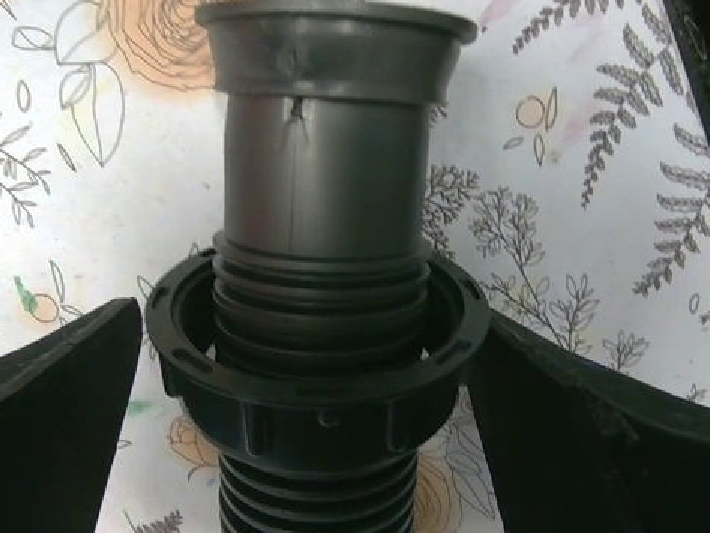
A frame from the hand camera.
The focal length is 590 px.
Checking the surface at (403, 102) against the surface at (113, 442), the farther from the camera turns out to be the surface at (113, 442).
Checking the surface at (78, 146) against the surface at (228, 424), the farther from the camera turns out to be the surface at (78, 146).
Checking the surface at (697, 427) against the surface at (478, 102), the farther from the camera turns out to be the surface at (478, 102).
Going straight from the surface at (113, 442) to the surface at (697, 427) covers 11.3 centimeters.
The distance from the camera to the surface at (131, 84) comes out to 14.4 centimeters.
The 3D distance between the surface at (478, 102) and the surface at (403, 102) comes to 5.4 centimeters.
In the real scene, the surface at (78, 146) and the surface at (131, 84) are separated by 2.1 centimeters, point to point.
